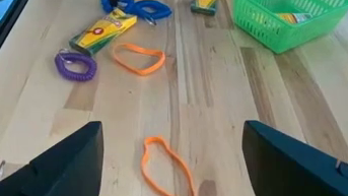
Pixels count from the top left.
Please report the distance between the lens and the spot at (42, 87). Report lengths in centimeters. Tell me briefly.
=> Roughly 36.2 cm from the viewpoint.
What's nearer the camera in this picture, the spot at (76, 100) or the spot at (165, 174)? Tell me briefly.
=> It looks like the spot at (165, 174) is nearer.
Of the spot at (115, 172) and the spot at (264, 140), which has the smaller depth? Tell me briefly.
=> Closer: the spot at (264, 140)
Determine whether the spot at (117, 164) is located at a distance greater than 50 cm from the camera.
=> No.
Looking at this photo, what's the depth of the spot at (333, 123) (centimeters)? Tell me briefly.
=> It's 37.8 cm away.
What distance is there between the spot at (115, 172) and the spot at (76, 100) (centimeters)? Tell me briefly.
=> ~9.9 cm
